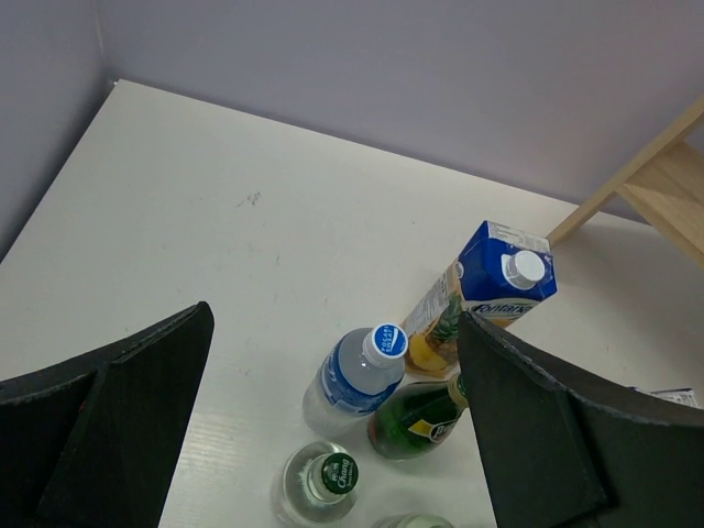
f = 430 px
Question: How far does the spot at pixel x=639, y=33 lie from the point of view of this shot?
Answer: 22.3 inches, roughly.

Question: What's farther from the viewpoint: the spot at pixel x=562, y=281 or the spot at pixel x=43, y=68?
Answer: Looks like the spot at pixel x=562, y=281.

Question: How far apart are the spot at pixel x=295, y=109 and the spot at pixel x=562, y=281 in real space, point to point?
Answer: Straight line: 20.5 inches.

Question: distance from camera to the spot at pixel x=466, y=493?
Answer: It's 19.0 inches away.

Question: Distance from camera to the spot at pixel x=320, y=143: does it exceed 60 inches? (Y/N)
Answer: N

